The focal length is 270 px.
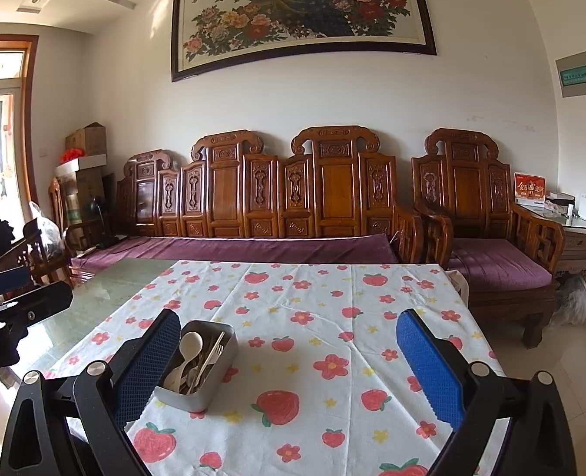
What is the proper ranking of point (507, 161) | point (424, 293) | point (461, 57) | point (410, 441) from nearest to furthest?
1. point (410, 441)
2. point (424, 293)
3. point (461, 57)
4. point (507, 161)

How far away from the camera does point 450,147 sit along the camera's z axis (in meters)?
1.339

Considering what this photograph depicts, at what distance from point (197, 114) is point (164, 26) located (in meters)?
0.929

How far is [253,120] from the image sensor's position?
159.4 cm

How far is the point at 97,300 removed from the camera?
735 mm

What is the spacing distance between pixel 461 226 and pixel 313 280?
109.3cm

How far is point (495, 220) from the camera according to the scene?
4.270ft

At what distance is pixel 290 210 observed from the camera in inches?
62.69

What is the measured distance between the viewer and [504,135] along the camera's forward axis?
124.7 cm

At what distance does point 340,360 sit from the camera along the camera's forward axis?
496mm

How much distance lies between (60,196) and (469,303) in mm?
2642

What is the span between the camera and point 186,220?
175.6 cm

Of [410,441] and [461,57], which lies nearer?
[410,441]

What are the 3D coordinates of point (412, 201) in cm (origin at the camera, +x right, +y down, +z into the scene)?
(72.4, -22.3, 150.7)

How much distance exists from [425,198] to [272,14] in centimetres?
154.2

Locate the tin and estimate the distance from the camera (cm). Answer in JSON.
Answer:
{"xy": [190, 396], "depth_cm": 35.9}

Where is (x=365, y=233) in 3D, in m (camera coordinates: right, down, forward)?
(0.422, -0.026, 1.511)

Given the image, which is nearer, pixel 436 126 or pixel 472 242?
pixel 472 242
